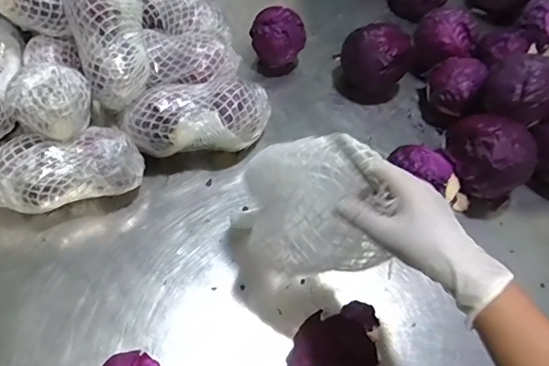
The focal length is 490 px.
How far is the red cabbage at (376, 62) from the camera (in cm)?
73.8
